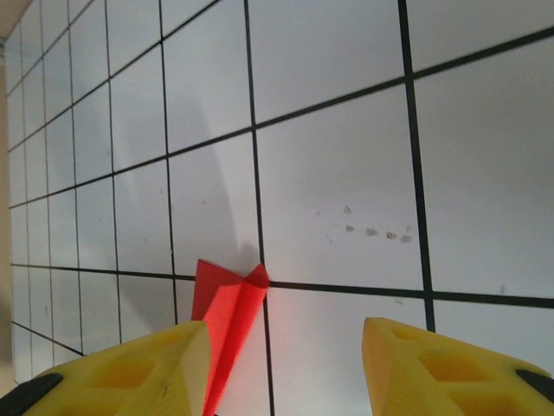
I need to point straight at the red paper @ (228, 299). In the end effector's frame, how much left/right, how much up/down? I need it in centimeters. To line the gripper up with the red paper @ (228, 299) in its own frame, it should move 3.5 centimeters left and 8.1 centimeters down.
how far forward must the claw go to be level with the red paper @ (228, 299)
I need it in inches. In the pointing direction, the distance still to close between the jaws and the red paper @ (228, 299) is 4.3 inches.
